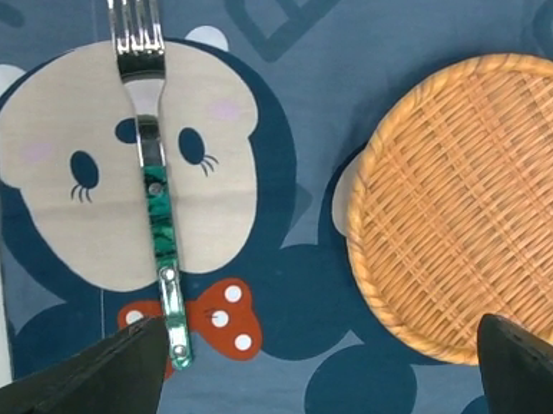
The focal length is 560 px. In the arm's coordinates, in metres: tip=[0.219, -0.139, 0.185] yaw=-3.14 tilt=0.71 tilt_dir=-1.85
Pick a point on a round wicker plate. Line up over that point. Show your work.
Round wicker plate: pixel (492, 204)
Going straight down, the gripper lands at: (255, 235)
Offset right in the picture ≈ 0.140 m
Offset up in the picture ≈ 0.014 m
Picture right, in the arm's axes = (cos(yaw), sin(yaw)) = (cos(-3.14), sin(-3.14)) = (-1.000, -0.002)
Picture up, in the arm's axes = (-sin(yaw), cos(yaw)) = (0.002, -1.000)
Move = offset right × picture right + offset up × picture up = 0.140 × (-1.000, -0.002) + 0.014 × (0.002, -1.000) = (-0.140, -0.014) m
New position = tip + move = (0.219, -0.139) + (-0.140, -0.014) = (0.079, -0.153) m
Distance to move = √((-0.140)² + (-0.014)²) = 0.141 m
Lined up before moving (within 0.02 m)? 0.141 ≥ 0.02, so no
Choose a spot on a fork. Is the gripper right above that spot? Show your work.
Fork: pixel (139, 43)
Going straight down, the gripper lands at: (255, 235)
Offset right in the picture ≈ -0.056 m
Offset up in the picture ≈ 0.100 m
Picture right, in the arm's axes = (cos(yaw), sin(yaw)) = (cos(-3.14), sin(-3.14)) = (-1.000, -0.002)
Picture up, in the arm's axes = (-sin(yaw), cos(yaw)) = (0.002, -1.000)
Move = offset right × picture right + offset up × picture up = -0.056 × (-1.000, -0.002) + 0.100 × (0.002, -1.000) = (0.056, -0.100) m
New position = tip + move = (0.219, -0.139) + (0.056, -0.100) = (0.275, -0.239) m
Distance to move = √(0.056² + (-0.100)²) = 0.115 m
Lined up (within 0.02 m)? 0.115 ≥ 0.02, so no
